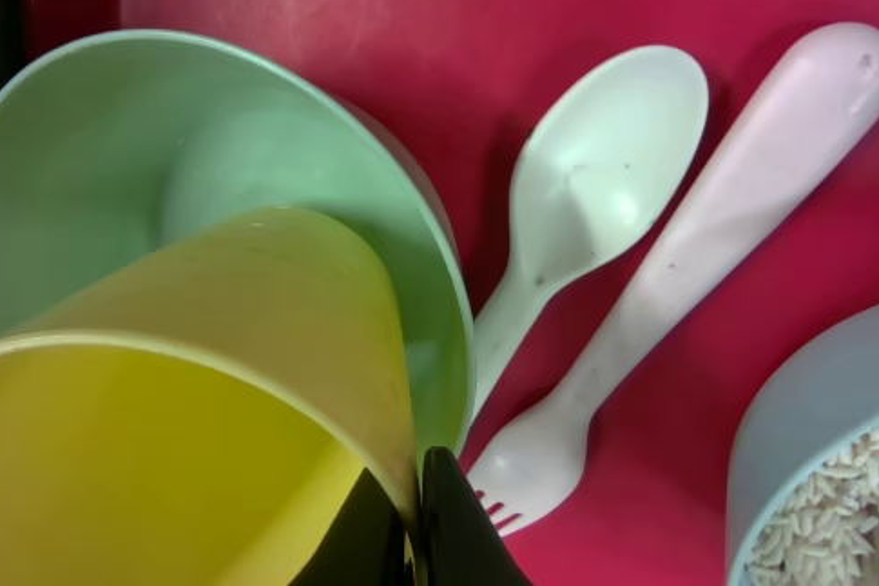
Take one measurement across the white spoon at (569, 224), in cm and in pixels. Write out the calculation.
Actual size ≈ 3.0 cm
Edges: (515, 173), (609, 261)
Apparent size = √((609 − 515)² + (261 − 173)²) = 129 px
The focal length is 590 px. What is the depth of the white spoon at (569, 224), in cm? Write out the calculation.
Distance from the camera = focal length × actual size ÷ apparent size = 590 × 3.0 ÷ 129 = 13.7 cm
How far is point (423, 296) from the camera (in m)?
0.152
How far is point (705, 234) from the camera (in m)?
0.129
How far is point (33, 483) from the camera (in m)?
0.102
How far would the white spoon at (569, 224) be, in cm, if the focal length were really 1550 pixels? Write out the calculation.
Distance from the camera = focal length × actual size ÷ apparent size = 1550 × 3.0 ÷ 129 = 36.0 cm
